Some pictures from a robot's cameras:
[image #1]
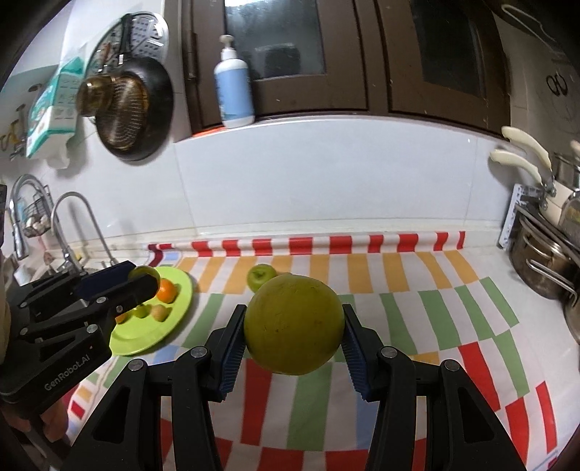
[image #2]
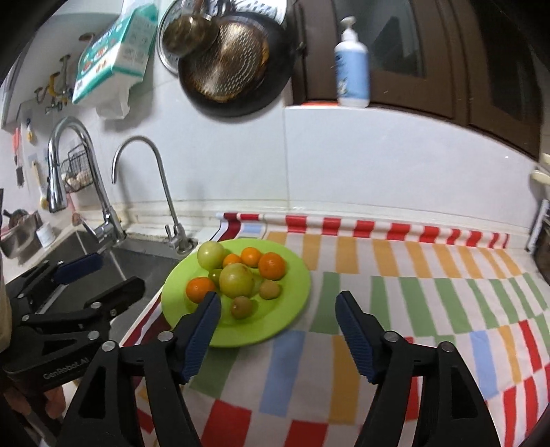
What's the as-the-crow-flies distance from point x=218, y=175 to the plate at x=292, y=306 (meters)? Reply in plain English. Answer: Going straight from point x=218, y=175 to the plate at x=292, y=306 covers 0.316 m.
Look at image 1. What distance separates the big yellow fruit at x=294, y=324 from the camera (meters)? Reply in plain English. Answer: The camera's distance to the big yellow fruit at x=294, y=324 comes out to 0.087 m.
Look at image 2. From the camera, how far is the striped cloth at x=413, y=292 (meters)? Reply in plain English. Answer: Measured from the camera, the striped cloth at x=413, y=292 is 0.267 m away.
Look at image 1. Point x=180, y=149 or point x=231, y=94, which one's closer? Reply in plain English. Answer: Between point x=231, y=94 and point x=180, y=149, the one that comes first in depth is point x=231, y=94.
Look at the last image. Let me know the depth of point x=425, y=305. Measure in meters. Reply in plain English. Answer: The camera sees point x=425, y=305 at a depth of 0.242 m.
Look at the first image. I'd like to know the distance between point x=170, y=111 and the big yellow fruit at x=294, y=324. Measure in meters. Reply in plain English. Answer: From point x=170, y=111 to the big yellow fruit at x=294, y=324 it is 0.419 m.
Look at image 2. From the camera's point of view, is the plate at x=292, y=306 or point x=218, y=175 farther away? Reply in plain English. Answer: Given point x=218, y=175 and the plate at x=292, y=306, the farther one from the lens is point x=218, y=175.
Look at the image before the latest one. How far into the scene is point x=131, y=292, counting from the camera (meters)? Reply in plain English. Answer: Point x=131, y=292 sits 0.118 m from the camera.
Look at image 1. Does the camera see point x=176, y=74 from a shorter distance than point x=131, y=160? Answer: Yes.
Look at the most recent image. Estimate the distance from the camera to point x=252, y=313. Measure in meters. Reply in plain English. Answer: The depth of point x=252, y=313 is 0.262 m.
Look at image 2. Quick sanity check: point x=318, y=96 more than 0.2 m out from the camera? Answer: Yes.
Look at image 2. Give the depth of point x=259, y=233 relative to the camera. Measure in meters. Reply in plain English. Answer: Point x=259, y=233 lies at roughly 0.441 m from the camera.
